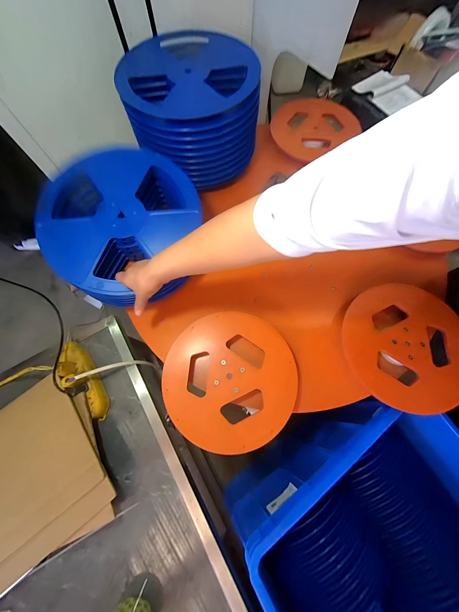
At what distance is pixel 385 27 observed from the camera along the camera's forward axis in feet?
4.489

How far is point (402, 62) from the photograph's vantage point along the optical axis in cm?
125.5

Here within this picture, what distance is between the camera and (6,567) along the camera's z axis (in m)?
0.390

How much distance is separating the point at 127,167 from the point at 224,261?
0.357 meters

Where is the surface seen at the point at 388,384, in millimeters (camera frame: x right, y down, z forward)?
(324, 159, 451)

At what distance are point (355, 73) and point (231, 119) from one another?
170.8cm

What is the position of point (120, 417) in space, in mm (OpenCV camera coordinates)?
(-256, 261, 521)

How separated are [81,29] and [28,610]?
4.014 ft

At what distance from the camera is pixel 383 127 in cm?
17.3

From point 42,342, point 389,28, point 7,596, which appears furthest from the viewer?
point 389,28

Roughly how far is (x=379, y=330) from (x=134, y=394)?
1.920ft

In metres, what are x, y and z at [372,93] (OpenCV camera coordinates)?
(0.860, -1.274, 1.327)

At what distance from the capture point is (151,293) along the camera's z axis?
0.389m

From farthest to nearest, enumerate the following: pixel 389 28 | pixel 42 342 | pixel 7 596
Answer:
pixel 389 28 > pixel 42 342 > pixel 7 596

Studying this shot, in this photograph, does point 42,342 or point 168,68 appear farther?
point 42,342

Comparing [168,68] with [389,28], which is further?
[389,28]

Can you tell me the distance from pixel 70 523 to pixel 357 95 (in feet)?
7.237

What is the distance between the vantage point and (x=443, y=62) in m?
1.242

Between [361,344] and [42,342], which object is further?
[42,342]

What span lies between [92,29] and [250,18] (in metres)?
0.467

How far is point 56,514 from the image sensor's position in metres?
0.406

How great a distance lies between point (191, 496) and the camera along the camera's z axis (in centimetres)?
47.0

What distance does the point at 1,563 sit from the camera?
0.391 meters
